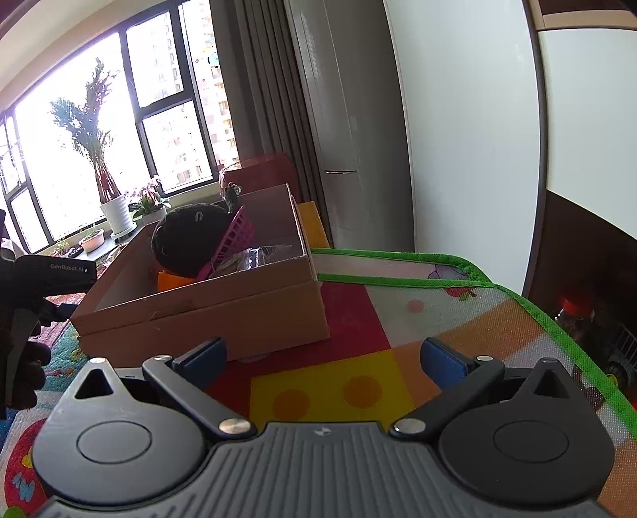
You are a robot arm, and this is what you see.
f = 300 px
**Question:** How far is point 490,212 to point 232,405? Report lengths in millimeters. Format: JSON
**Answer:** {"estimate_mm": 441}

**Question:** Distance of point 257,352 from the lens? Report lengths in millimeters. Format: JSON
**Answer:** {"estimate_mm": 198}

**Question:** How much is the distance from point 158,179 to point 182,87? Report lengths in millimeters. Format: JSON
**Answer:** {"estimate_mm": 974}

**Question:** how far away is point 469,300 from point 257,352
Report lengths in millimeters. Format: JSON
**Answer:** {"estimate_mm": 160}

